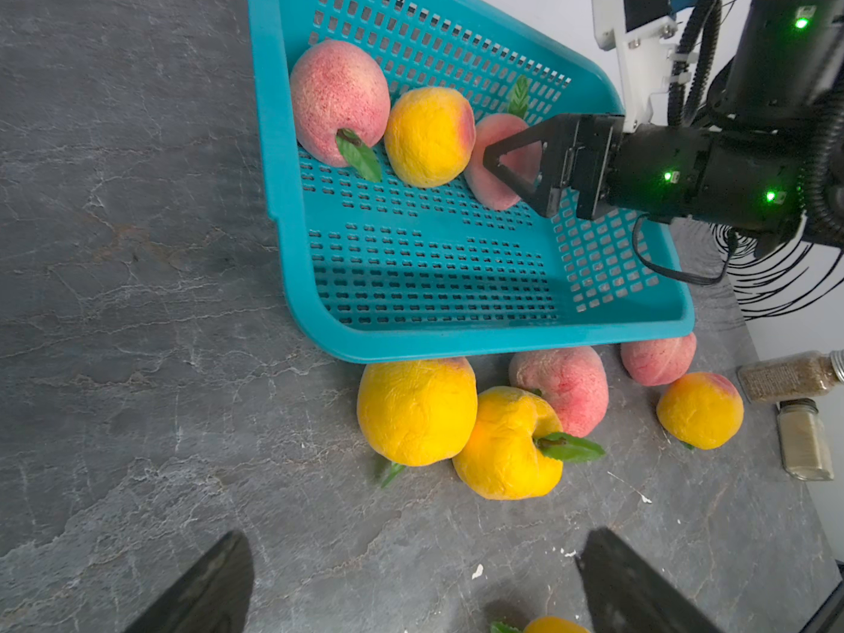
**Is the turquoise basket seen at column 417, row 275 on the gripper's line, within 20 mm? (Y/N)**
N

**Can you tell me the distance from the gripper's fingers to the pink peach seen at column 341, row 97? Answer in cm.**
The pink peach seen at column 341, row 97 is 25.4 cm away.

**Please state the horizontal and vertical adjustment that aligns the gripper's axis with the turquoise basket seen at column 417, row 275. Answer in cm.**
Shift 0.2 cm to the right and 3.4 cm down.

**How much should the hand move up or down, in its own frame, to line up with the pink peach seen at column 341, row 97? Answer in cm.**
The up/down offset of the pink peach seen at column 341, row 97 from the tool axis, in the gripper frame, is 9.0 cm up.

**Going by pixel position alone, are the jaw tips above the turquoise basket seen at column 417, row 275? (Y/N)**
N.

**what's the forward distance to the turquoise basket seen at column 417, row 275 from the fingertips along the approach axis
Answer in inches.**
10.0 in ahead.

